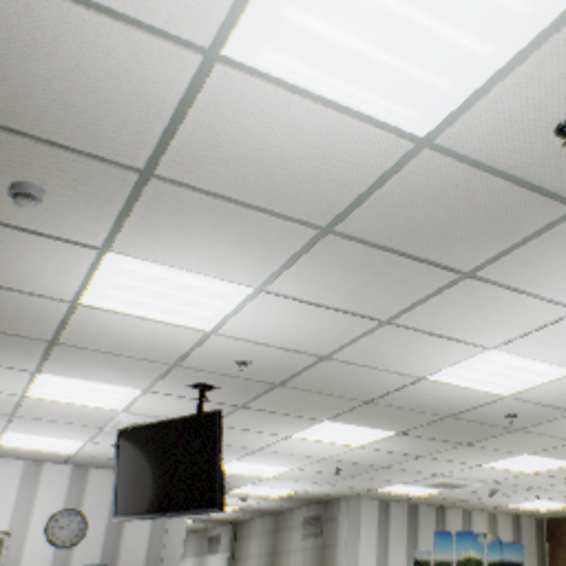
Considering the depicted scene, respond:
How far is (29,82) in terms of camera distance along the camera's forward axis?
125 inches

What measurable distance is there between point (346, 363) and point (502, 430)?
2.85 metres

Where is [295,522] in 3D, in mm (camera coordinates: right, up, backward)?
(363, -5110, -15195)

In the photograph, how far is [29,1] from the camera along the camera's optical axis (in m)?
2.75

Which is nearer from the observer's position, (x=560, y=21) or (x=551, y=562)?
(x=560, y=21)

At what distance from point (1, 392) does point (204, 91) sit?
19.1 ft

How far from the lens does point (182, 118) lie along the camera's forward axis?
129 inches

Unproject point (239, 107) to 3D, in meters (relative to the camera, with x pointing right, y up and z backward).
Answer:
(-0.16, 0.76, -3.14)

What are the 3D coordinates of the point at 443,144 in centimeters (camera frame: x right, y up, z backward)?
(75, 64, -319)

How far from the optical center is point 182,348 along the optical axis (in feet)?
20.2

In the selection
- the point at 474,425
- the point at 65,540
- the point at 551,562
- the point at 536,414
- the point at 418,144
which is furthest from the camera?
the point at 551,562

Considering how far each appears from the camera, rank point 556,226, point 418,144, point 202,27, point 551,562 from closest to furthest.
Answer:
1. point 202,27
2. point 418,144
3. point 556,226
4. point 551,562

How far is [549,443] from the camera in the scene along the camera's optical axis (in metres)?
8.38

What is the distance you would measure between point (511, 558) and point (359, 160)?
13.3 m

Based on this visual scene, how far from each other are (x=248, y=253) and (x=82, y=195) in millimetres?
976

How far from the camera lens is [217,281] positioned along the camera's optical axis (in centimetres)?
484

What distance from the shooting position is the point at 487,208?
3.64 meters

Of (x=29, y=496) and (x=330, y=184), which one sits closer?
(x=330, y=184)

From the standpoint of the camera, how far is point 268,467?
10996mm

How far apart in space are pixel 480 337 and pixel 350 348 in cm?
109

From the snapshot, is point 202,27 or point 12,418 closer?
point 202,27

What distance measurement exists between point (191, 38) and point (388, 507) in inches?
482

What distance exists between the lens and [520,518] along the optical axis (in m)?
14.7
